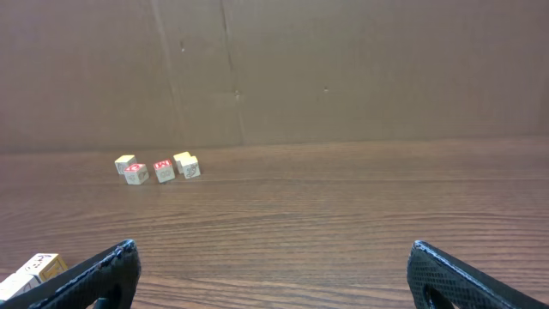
In reality, the whitish block at (135, 172) is 42 millimeters wide.
The cube at (163, 166) has a depth from the camera of 523 millimeters.
